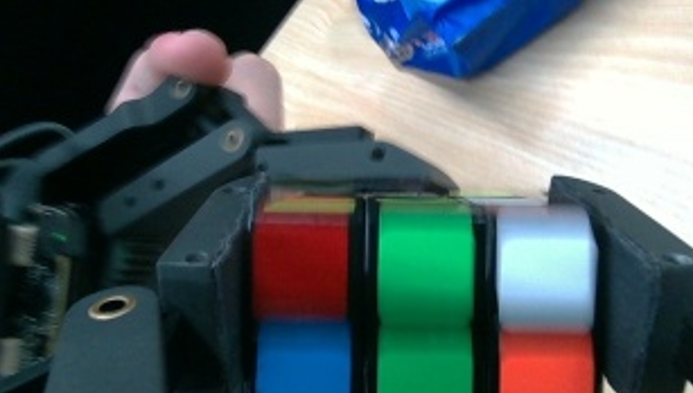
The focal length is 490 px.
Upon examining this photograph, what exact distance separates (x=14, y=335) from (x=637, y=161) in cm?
22.0

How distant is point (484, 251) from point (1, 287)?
0.11m

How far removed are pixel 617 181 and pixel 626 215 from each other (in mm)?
134

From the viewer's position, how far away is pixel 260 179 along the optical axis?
0.12 metres

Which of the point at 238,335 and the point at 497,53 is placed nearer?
the point at 238,335

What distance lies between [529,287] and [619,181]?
14.9 cm

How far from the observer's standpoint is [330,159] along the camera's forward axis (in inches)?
4.71

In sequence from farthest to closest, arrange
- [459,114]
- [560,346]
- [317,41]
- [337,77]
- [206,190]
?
[317,41]
[337,77]
[459,114]
[206,190]
[560,346]

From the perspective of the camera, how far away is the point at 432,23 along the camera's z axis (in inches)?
9.58

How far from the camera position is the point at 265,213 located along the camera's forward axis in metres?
0.08

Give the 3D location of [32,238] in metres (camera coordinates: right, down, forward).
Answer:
(-0.077, 0.010, 0.124)

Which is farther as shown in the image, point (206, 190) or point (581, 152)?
point (581, 152)

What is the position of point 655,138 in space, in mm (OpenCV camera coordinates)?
(129, -24, 196)

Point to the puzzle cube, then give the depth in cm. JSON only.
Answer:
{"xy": [418, 321], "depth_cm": 8.0}

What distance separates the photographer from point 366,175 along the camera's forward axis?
118mm

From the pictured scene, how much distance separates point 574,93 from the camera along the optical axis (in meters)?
0.23

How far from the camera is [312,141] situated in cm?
12.4

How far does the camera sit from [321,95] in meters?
0.38
